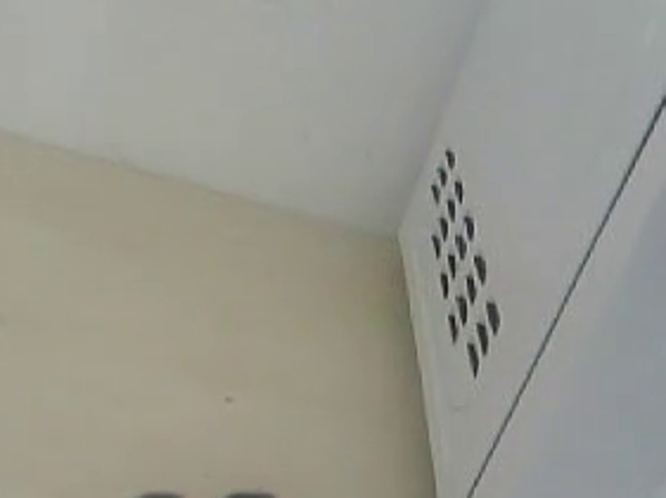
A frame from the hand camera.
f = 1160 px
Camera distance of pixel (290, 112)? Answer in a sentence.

The range from the camera to pixel (290, 112) is 64.0cm.

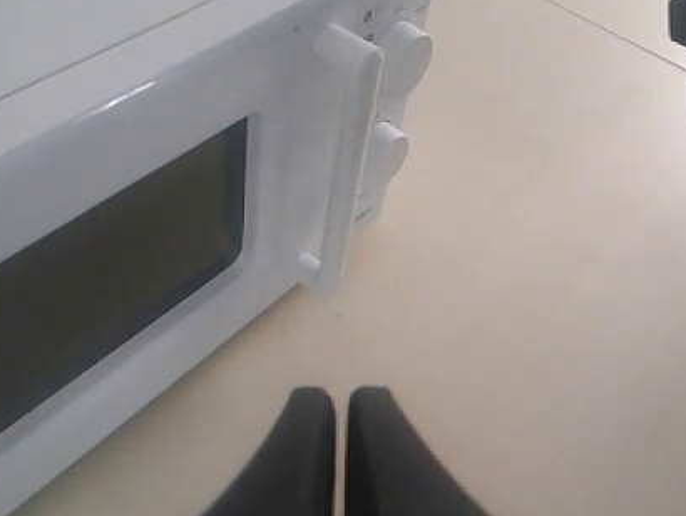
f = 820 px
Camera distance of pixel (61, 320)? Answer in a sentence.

The range from the camera to pixel (61, 320) is 38.7cm.

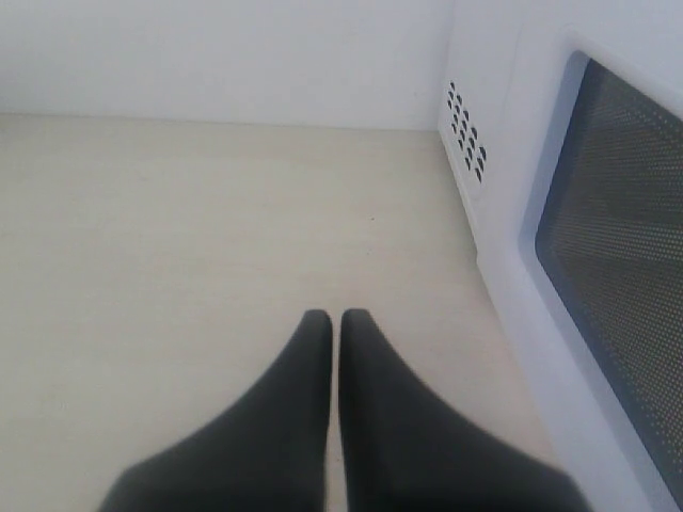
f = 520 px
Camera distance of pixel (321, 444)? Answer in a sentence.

The range from the camera to pixel (321, 444) is 6.9cm.

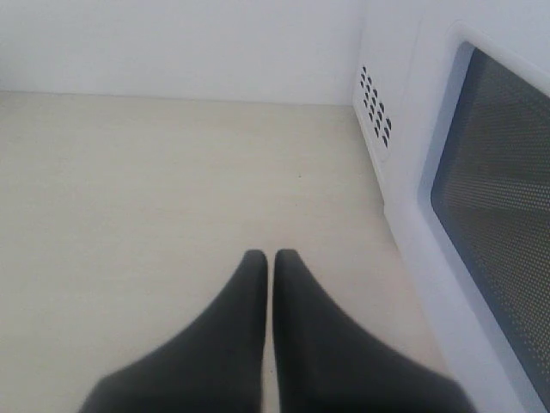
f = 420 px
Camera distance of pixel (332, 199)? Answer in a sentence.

The range from the camera to pixel (332, 199) is 45.5cm.

